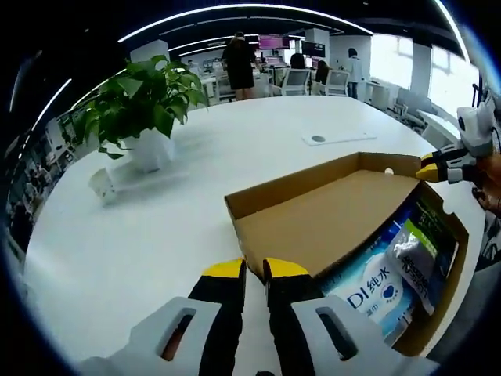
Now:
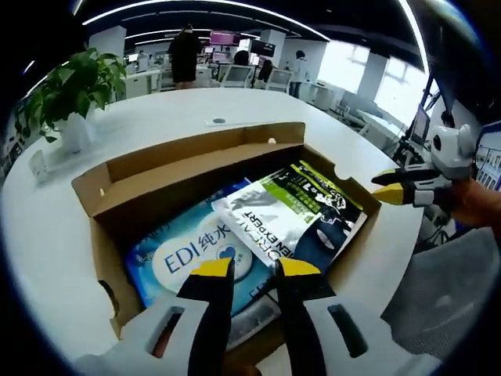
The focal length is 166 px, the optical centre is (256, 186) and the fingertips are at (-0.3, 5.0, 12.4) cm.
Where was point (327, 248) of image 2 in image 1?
[441, 277]
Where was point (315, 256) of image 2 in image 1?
[438, 284]
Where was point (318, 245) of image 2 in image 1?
[439, 276]
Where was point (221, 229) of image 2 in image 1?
[383, 271]
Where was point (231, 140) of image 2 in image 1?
[349, 168]
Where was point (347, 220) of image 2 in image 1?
[450, 251]
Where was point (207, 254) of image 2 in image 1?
[375, 295]
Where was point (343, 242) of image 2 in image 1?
[448, 270]
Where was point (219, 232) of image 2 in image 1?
[382, 274]
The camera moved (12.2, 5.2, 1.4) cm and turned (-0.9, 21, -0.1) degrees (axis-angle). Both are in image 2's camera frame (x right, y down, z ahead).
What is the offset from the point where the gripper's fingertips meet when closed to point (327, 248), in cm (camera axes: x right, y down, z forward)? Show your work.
In image 1: (441, 277)
Lens distortion: too large to triangulate
Depth by eye ~ 14.3 cm
Right of the camera ~ 6.9 cm
Down from the camera ~ 6.1 cm
From the fingertips = (right, down, depth) - fingertips = (6.9, 6.1, 14.3) - (-0.3, 5.0, 12.4) = (7.2, 1.1, 1.9) cm
Would closing now pinch that exact spot? no
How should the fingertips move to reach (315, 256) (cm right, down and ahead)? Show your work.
In image 1: (438, 284)
Lens distortion: too large to triangulate
Depth by eye ~ 13.7 cm
Right of the camera ~ 5.5 cm
Down from the camera ~ 6.5 cm
From the fingertips = (right, down, depth) - fingertips = (5.5, 6.5, 13.7) - (-0.3, 5.0, 12.4) = (5.8, 1.5, 1.3) cm
Would closing now pinch that exact spot? no
